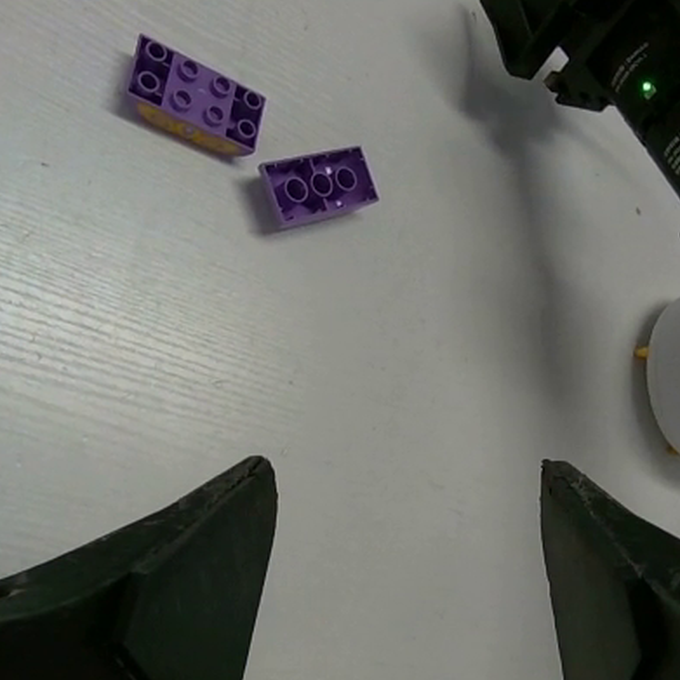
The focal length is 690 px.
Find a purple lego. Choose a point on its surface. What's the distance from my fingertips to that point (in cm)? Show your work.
Where the fingertips would meet: pixel (405, 475), depth ≈ 14.9 cm
Purple lego: pixel (183, 96), depth ≈ 32.0 cm
Forward = object depth - fingertip depth = 32.0 - 14.9 = 17.1 cm
Right of the fingertips ≈ -11.1 cm
Down from the fingertips ≈ -15.9 cm
Straight-line distance = √(forward² + right² + down²) = √(17.1² + (-11.1)² + (-15.9)²) = 25.9 cm
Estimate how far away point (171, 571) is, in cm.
9.1
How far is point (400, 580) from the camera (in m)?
0.40
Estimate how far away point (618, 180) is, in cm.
55.6
